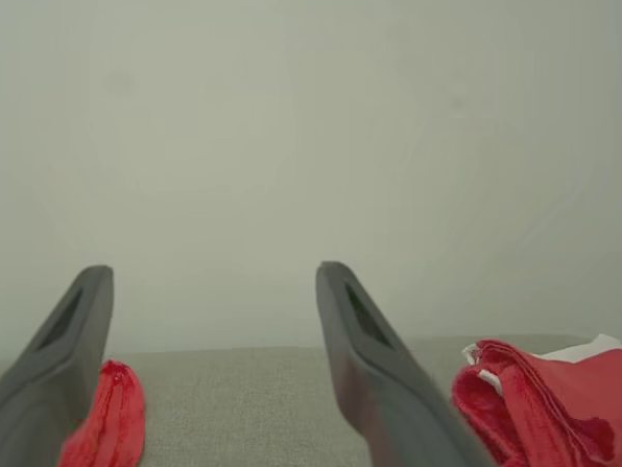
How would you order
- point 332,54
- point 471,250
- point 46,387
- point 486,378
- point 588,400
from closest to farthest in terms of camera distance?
1. point 46,387
2. point 588,400
3. point 486,378
4. point 332,54
5. point 471,250

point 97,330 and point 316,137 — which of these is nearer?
point 97,330

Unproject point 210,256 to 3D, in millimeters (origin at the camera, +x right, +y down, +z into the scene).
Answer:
(-120, 26, 596)

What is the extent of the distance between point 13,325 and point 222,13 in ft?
1.477

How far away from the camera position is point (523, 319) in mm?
652

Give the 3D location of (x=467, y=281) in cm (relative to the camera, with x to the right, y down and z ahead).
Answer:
(18.2, 5.7, 63.3)

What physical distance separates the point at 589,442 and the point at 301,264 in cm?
37.4

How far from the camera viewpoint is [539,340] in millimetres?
525

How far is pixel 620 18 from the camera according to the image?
0.583m

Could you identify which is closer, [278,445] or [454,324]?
[278,445]

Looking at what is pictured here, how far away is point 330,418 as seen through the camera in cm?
36.6

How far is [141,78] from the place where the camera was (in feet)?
1.786

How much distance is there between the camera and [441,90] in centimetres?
58.0

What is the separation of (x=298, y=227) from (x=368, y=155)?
0.364 ft

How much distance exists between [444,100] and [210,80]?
0.252m

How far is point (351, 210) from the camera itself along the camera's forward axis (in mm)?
600

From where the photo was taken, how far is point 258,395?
390mm

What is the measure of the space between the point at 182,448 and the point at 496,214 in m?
0.446

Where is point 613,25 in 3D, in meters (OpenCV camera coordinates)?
(0.309, -0.214, 0.583)

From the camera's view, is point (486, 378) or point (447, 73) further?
point (447, 73)

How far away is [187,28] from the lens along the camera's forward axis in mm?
538

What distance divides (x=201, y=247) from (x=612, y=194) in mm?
468

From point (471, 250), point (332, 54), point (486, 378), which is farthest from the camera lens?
point (471, 250)
